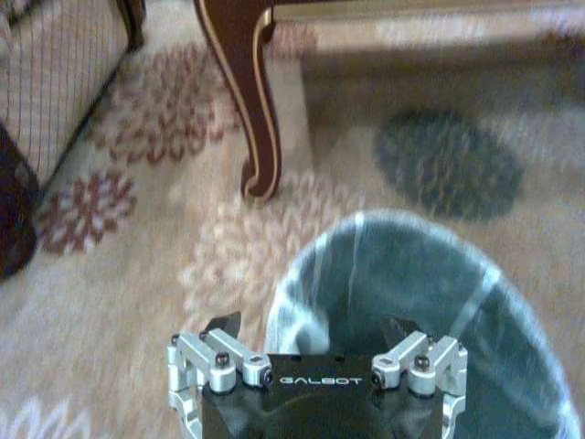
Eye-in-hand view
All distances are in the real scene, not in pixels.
- Please give distance of the spot at [376, 281] from the spot at [143, 316].
- 0.44 metres
- distance from camera to the spot at [197, 298]?
- 0.57 metres
- distance from camera to the spot at [323, 103]?
- 0.92 metres
- Distance of the spot at [307, 92] from the lens?
- 0.95 metres
- In this picture, how far from the camera is the spot at [376, 281]?
- 0.35 metres
